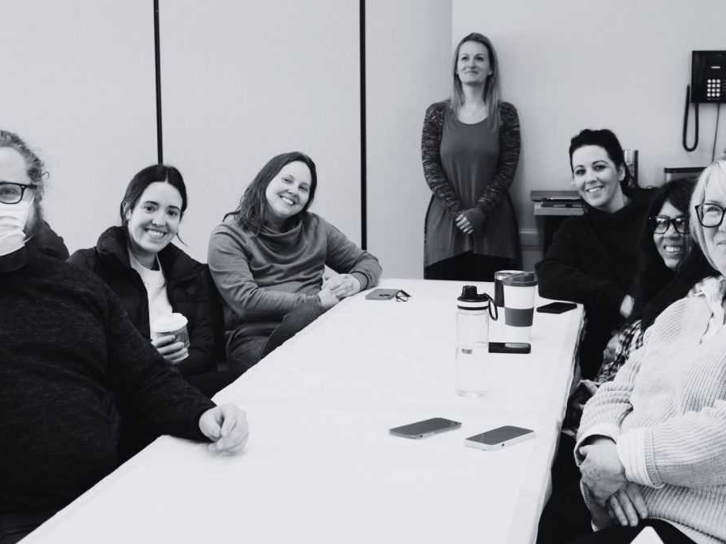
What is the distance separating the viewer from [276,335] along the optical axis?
279cm

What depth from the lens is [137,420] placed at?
1.65 metres

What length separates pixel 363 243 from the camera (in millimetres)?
4974

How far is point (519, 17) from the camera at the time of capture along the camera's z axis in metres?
4.15

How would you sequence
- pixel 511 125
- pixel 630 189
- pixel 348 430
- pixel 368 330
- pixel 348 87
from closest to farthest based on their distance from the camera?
1. pixel 348 430
2. pixel 368 330
3. pixel 630 189
4. pixel 511 125
5. pixel 348 87

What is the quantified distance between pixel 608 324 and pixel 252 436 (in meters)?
1.67

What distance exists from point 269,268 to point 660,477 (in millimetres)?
1949

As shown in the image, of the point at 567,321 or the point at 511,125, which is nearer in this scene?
the point at 567,321

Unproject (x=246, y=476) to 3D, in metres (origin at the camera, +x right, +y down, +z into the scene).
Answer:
(-0.18, 0.31, 1.30)

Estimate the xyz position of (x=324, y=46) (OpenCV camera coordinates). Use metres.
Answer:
(-0.22, -1.28, 4.85)

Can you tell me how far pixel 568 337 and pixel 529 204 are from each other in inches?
80.8

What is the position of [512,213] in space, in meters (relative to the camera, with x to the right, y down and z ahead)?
(0.72, -0.28, 4.13)

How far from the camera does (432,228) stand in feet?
13.6

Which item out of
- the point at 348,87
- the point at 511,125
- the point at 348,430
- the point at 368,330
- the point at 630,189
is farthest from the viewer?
the point at 348,87

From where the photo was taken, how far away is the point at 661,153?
4.10 meters

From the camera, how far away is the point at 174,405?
1551 mm

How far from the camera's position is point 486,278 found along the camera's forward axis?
4.11 metres

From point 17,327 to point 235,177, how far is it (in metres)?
3.60

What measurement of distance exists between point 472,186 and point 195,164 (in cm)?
184

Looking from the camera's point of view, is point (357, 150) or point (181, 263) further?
point (357, 150)

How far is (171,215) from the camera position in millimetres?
2711

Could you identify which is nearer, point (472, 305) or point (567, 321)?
point (472, 305)

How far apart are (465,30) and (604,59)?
68cm
